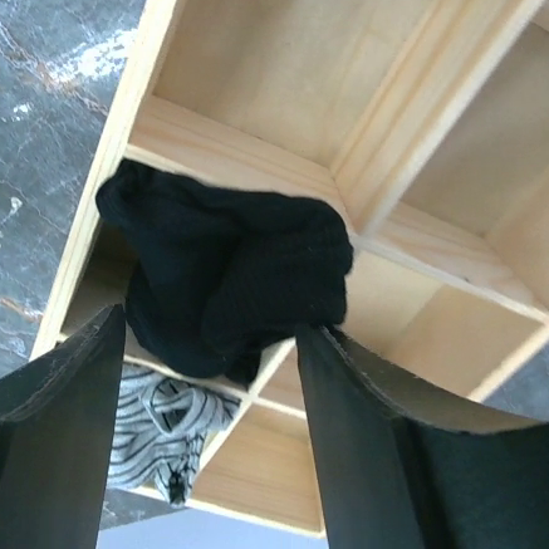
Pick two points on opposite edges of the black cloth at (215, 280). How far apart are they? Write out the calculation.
Real span ~ 6.1 cm
Opposite edges: (138, 264), (346, 307)
Span in the image = sqrt((346 - 138)**2 + (307 - 264)**2) = 212 px
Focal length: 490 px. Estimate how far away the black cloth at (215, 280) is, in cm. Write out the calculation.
Depth = focal length * real span / span in the image = 490 * 6.1 / 212 = 14.1 cm
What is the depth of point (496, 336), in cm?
17.8
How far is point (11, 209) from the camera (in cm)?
20.3
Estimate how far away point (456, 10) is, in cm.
13.8
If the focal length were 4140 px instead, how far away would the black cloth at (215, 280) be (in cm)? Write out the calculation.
Depth = focal length * real span / span in the image = 4140 * 6.1 / 212 = 119.1 cm
